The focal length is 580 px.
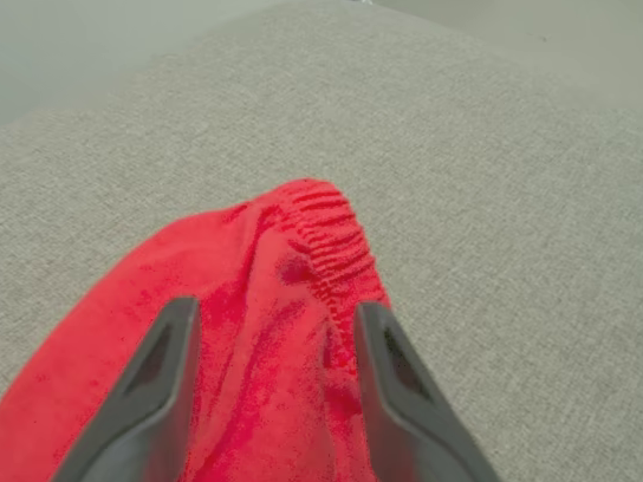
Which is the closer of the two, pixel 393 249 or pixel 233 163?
pixel 393 249

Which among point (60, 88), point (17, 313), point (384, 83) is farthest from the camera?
point (60, 88)

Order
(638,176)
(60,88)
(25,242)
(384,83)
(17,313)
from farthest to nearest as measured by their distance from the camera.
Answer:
1. (60,88)
2. (384,83)
3. (638,176)
4. (25,242)
5. (17,313)

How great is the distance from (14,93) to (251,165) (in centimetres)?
46.3

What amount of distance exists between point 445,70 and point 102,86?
8.42 inches

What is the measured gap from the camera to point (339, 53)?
1.272ft

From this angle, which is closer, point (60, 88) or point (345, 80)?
point (345, 80)

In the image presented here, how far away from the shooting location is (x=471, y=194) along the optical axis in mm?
291

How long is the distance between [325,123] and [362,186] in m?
0.06

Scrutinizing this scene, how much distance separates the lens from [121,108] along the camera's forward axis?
0.33 metres

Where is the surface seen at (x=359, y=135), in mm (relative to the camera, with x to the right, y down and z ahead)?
(19, -55, 316)

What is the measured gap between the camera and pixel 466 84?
37.4cm

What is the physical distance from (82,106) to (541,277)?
0.850 ft

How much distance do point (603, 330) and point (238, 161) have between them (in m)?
0.18

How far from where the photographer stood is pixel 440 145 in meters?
0.32

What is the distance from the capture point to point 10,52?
23.09 inches

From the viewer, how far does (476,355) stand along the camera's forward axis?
0.728ft

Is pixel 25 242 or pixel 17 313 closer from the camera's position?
pixel 17 313

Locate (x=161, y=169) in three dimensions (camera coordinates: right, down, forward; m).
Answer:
(-0.078, -0.035, 0.277)

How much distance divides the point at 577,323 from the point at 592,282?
27 millimetres

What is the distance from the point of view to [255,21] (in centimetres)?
42.9

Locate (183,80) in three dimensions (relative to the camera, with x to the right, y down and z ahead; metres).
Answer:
(-0.083, -0.097, 0.351)

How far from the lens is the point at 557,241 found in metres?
0.28
